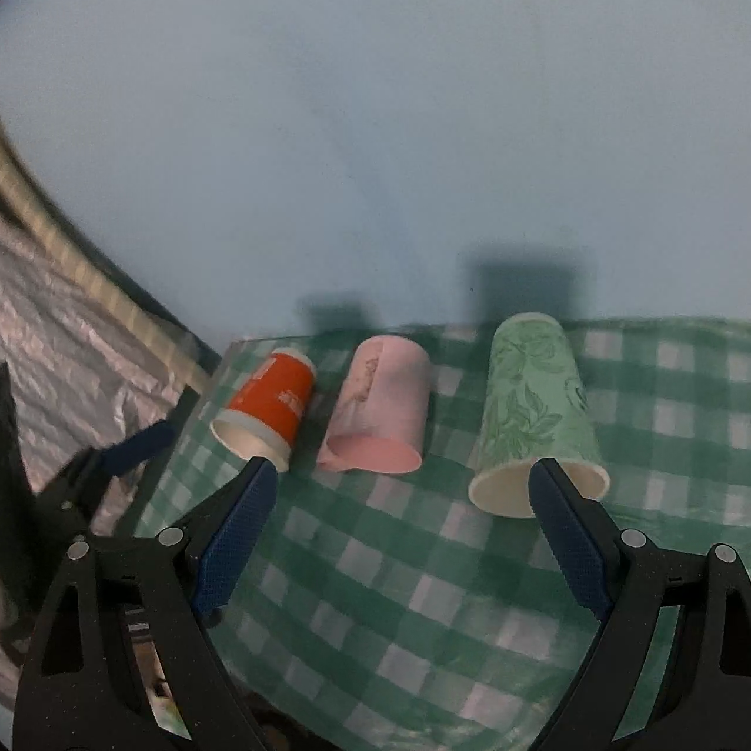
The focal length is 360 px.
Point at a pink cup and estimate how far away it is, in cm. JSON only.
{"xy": [377, 423], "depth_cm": 24.3}
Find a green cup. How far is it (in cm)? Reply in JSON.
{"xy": [534, 409], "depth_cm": 18.9}
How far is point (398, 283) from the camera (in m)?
0.335
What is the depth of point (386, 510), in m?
0.274
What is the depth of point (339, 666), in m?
0.204
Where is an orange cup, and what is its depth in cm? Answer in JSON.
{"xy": [259, 423], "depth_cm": 29.9}
